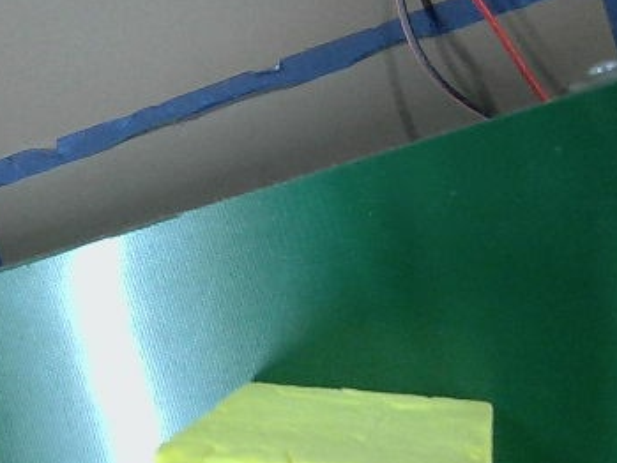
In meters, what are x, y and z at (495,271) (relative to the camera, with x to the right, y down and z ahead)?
(0.044, 0.009, 0.196)

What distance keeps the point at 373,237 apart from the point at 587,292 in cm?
5.1

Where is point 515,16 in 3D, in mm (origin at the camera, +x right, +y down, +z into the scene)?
(64, -67, 259)

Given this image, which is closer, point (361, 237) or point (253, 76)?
point (361, 237)

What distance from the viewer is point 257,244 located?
210 mm

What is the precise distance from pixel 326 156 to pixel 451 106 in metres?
0.04

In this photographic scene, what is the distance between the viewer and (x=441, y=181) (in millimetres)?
197

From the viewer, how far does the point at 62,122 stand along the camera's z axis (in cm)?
29.8

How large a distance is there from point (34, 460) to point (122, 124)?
0.399ft

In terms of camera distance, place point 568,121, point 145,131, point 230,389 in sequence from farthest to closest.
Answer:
point 145,131
point 230,389
point 568,121

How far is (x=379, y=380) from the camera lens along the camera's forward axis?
0.21 meters

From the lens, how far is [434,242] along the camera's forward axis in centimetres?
19.9

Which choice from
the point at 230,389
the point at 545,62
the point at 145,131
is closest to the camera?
the point at 230,389

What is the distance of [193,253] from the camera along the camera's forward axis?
21.4 cm

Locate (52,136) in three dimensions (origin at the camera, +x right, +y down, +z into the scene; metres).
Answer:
(-0.095, -0.035, 0.299)

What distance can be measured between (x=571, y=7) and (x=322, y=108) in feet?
0.27

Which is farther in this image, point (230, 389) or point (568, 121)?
point (230, 389)

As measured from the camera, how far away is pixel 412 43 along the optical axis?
10.21 inches

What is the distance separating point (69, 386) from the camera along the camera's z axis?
8.88 inches

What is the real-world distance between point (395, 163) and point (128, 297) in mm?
80

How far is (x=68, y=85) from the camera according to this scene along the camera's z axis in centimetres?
29.6

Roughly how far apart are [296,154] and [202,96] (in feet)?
0.13

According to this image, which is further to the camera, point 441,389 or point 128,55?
point 128,55
